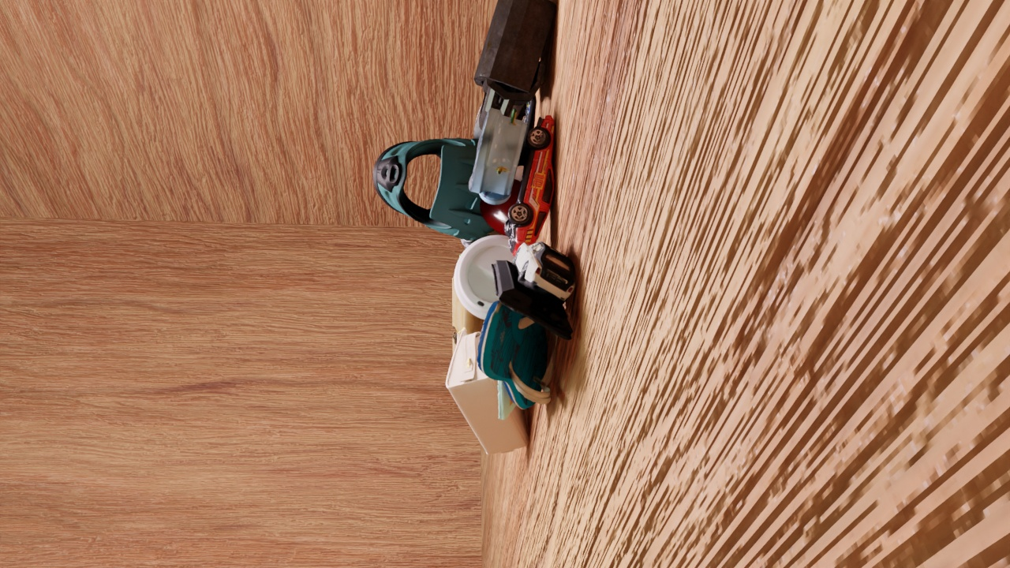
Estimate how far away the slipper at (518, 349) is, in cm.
87.7
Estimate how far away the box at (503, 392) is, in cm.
98.5
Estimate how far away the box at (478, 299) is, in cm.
137.2
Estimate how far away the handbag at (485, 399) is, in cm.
124.4
